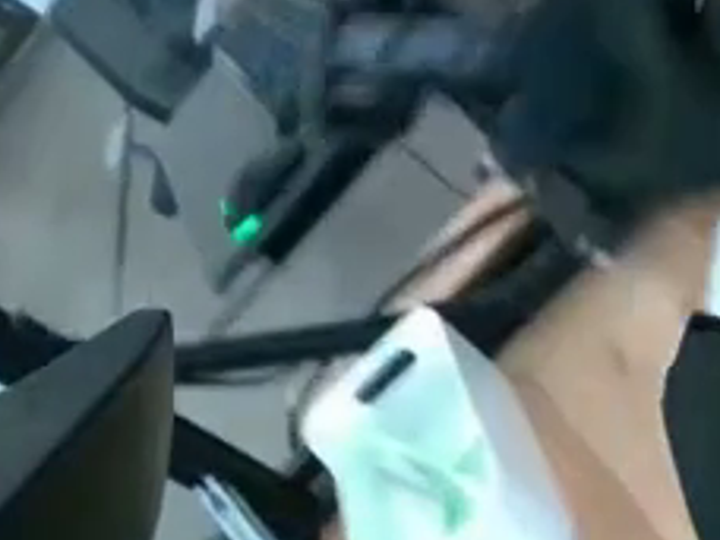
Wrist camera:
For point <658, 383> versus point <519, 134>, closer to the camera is point <519, 134>.
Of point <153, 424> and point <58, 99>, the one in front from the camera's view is point <153, 424>.
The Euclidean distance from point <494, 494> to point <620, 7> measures 369 mm.
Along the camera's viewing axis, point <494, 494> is 576 mm out.
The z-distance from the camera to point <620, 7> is 259 mm.
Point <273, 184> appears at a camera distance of 1105 mm.
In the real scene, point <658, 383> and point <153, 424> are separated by 579 mm, point to point.
